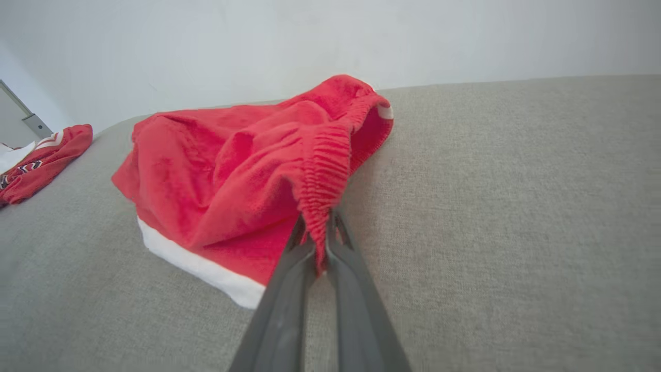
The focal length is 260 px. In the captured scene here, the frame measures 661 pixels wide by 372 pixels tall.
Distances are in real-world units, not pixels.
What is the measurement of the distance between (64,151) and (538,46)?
81.3 cm

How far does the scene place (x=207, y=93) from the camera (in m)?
0.653

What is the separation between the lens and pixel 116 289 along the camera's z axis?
0.193 metres

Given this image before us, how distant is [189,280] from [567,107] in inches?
14.62

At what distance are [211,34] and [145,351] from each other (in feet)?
2.065

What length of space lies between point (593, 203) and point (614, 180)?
0.103 feet

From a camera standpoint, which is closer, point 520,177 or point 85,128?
point 520,177

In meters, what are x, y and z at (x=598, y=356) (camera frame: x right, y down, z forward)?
(0.121, 0.069, 0.108)

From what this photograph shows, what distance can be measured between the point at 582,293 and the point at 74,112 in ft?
4.292

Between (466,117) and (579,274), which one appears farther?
(466,117)

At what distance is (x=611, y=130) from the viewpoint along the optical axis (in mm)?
203

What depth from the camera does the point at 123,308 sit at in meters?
0.181

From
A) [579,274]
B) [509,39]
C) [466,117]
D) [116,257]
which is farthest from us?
[509,39]

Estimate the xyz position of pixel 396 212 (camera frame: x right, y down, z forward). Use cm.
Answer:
(4.6, 0.5, 18.2)

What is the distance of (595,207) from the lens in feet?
0.510

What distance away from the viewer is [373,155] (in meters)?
0.236

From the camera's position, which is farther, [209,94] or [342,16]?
[209,94]

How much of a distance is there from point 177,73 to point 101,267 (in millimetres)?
610

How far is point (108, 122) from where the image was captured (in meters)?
0.828

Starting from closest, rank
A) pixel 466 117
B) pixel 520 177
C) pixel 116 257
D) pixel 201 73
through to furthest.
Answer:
pixel 520 177 < pixel 116 257 < pixel 466 117 < pixel 201 73

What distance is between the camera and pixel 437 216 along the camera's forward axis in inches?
6.84

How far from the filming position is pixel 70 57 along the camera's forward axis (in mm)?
688

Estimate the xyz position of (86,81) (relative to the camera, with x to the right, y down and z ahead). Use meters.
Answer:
(-0.751, -0.380, 0.733)
